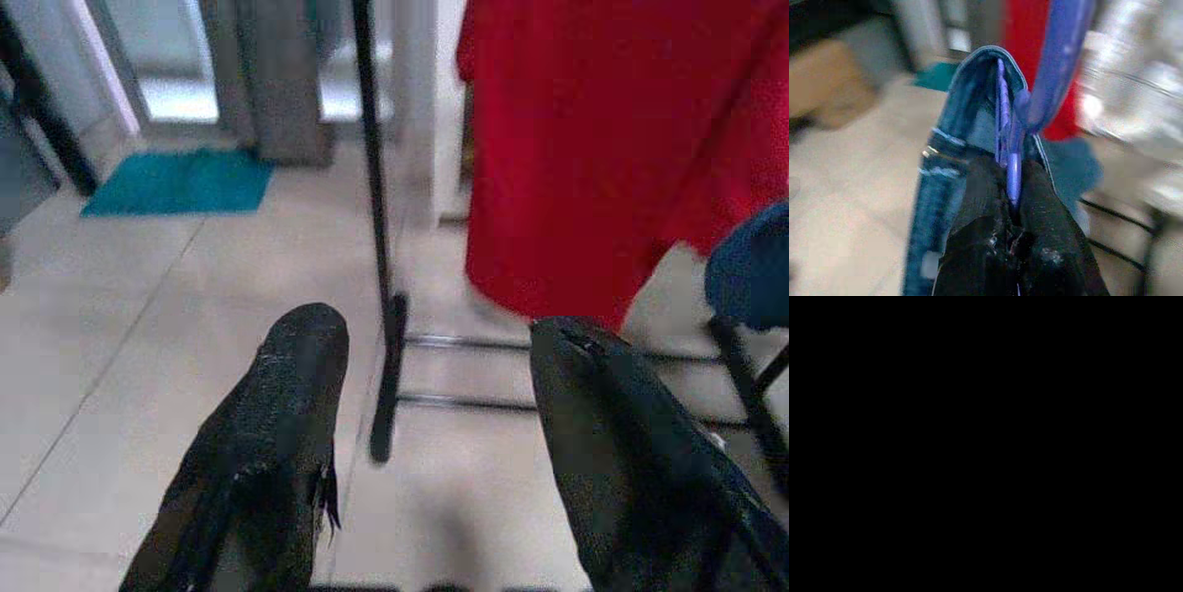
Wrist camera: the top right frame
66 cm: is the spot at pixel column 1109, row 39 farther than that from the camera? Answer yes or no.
No
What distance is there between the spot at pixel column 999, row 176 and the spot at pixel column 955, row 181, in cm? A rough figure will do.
The distance is about 13 cm.
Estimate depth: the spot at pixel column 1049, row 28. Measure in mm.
The depth is 54 mm.
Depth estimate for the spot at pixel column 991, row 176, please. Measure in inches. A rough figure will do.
That's 3 in.
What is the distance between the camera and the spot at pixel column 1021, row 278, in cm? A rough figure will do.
Close to 6 cm.
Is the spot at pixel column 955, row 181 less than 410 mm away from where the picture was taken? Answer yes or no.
Yes
